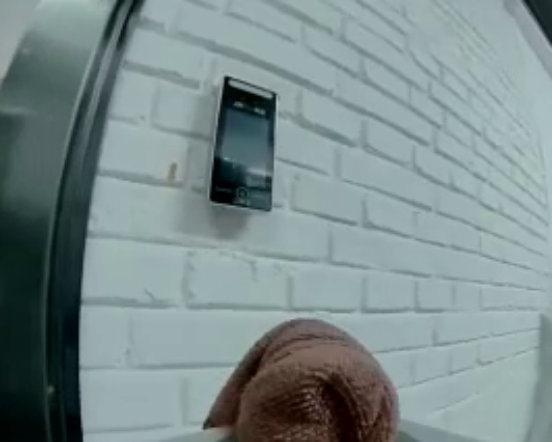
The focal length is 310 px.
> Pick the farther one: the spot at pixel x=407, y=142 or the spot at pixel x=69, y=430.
the spot at pixel x=407, y=142
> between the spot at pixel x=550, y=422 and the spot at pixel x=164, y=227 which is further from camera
the spot at pixel x=550, y=422
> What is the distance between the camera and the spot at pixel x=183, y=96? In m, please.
0.356 m
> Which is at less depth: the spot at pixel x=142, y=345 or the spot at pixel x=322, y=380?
the spot at pixel x=322, y=380
